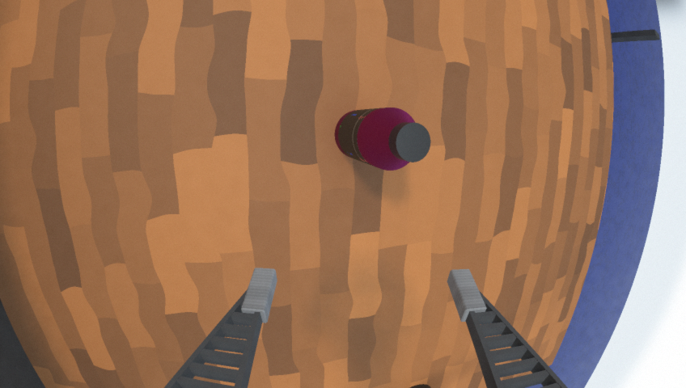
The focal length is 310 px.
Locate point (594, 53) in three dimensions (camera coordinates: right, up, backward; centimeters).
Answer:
(51.6, 28.8, -44.1)

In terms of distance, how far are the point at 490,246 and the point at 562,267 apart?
0.27 metres

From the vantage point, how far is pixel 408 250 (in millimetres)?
397

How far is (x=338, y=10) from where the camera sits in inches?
11.86

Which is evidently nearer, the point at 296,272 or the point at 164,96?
the point at 164,96

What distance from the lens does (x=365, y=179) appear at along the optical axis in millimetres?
356

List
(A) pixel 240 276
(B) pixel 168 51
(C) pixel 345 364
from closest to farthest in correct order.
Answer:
(B) pixel 168 51
(A) pixel 240 276
(C) pixel 345 364

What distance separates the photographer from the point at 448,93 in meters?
0.36

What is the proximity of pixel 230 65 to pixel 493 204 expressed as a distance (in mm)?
398

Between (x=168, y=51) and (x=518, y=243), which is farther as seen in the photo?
(x=518, y=243)

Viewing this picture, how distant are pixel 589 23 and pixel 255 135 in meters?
0.67

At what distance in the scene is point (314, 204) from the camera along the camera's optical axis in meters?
0.34

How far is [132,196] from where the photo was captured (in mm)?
282

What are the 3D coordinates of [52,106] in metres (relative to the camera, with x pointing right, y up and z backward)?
(-0.326, 0.098, -0.228)

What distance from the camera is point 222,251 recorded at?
0.33m

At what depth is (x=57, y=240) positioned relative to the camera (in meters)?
0.26

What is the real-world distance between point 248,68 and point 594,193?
69.7 centimetres
